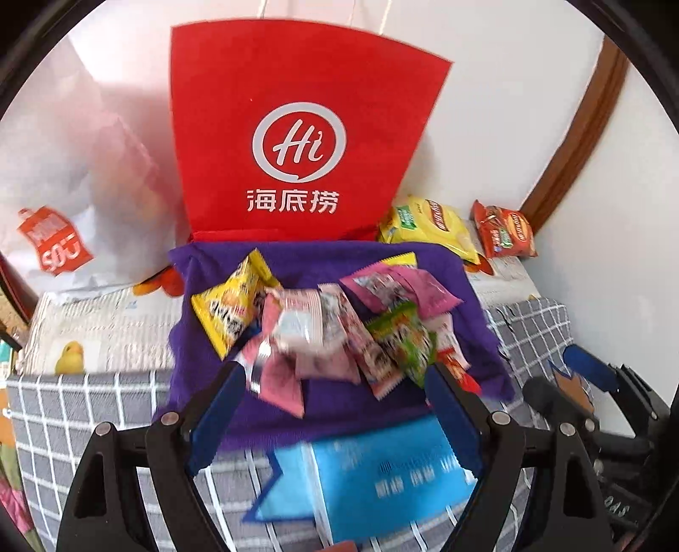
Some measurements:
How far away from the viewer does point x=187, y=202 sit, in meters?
Roughly 0.223 meters
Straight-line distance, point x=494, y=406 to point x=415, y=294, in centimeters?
Roughly 18.3 centimeters
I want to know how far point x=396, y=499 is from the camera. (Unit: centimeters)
Roughly 14.4 centimeters
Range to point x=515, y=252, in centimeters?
Roughly 45.7 centimeters
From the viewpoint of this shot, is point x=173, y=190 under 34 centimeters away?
Yep
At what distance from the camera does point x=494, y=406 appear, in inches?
Roughly 10.3 inches
